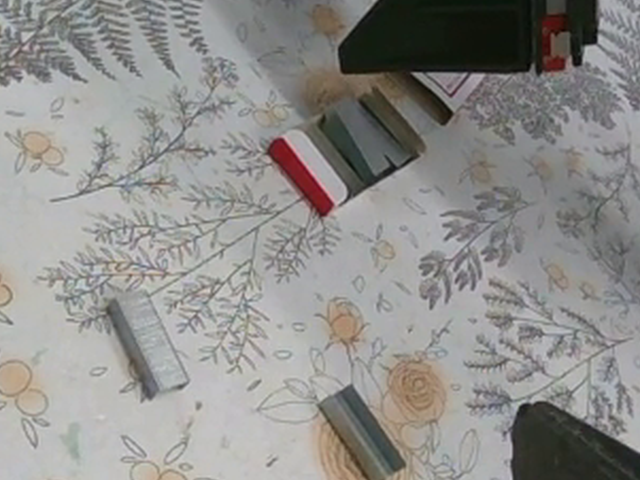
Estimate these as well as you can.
Q: Let me know whether the point at column 413, row 343 is farther from the camera than 20 cm.
A: yes
Q: Let me know whether the point at column 628, row 461 is farther from the camera than 5 cm.
A: yes
Q: Let me know whether the point at column 392, row 149 is farther from the camera than 60 cm.
A: no
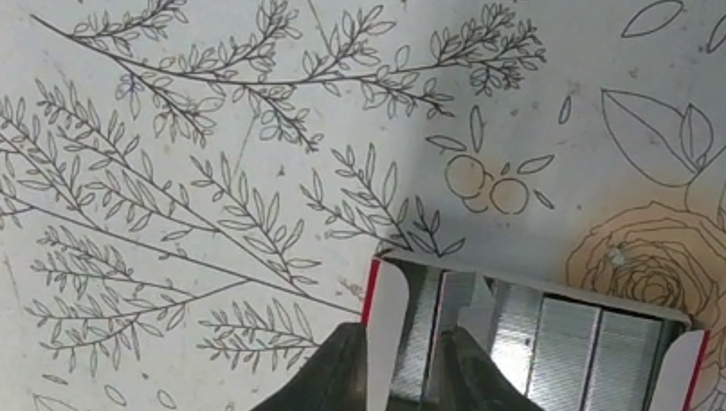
Q: Let me know whether the point at column 559, row 143 is farther from the camera than 40 cm.
A: no
Q: Let me know whether the point at column 235, row 399 is farther from the camera than 8 cm.
A: yes
Q: Let me know whether the point at column 164, row 375 is farther from the camera than 34 cm.
A: no
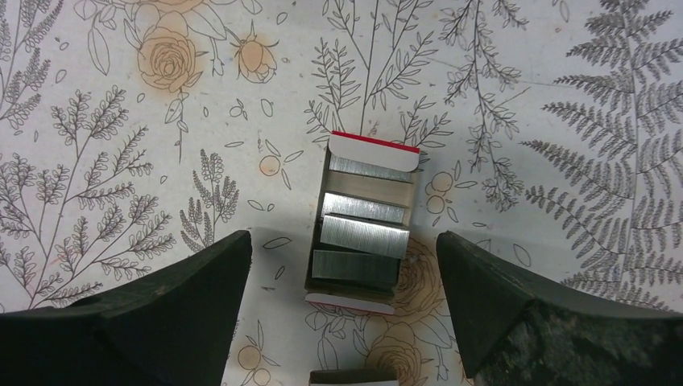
Q: Let me know whether the point at column 145, row 23 is farther from the camera than 11 cm.
A: yes
Q: Let me know whether the point at column 275, row 97 is farther from the camera than 9 cm.
A: yes
Q: Let me know whether the point at column 258, row 136 is farther from the camera than 7 cm.
A: yes
